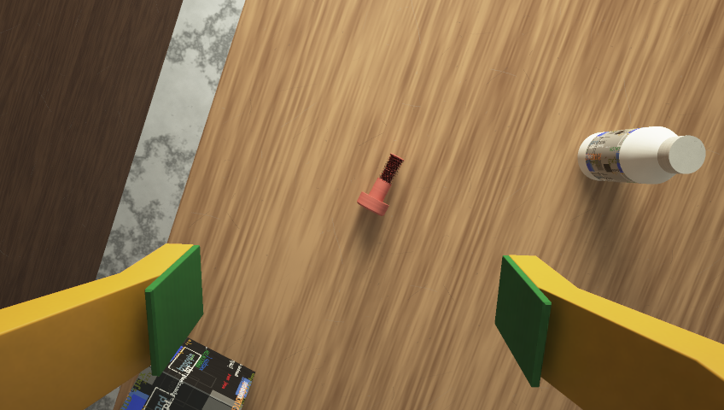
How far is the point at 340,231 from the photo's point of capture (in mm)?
464

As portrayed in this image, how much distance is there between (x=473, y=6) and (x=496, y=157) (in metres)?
0.151

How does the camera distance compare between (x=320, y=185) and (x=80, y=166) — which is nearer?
(x=320, y=185)

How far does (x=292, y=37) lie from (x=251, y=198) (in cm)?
16.3

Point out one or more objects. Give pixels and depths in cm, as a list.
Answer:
- bottle (639, 155): 38.1 cm
- bolt (381, 188): 43.9 cm

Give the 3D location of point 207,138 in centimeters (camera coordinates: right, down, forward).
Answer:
(-15.3, -6.5, 44.8)

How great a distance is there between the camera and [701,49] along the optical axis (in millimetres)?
468

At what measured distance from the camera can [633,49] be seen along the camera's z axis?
1.522ft

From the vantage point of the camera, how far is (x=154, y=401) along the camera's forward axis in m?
0.394

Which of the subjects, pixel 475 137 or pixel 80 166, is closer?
pixel 475 137

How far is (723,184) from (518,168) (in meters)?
0.223

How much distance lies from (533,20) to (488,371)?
0.366 m

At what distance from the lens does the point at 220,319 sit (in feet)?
1.528

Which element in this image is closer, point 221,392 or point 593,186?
point 221,392

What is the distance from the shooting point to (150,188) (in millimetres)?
1099

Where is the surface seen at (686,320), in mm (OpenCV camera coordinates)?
(352, 126, 495)

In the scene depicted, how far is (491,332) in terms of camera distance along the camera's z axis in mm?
484

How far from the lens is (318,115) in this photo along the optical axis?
0.452 metres
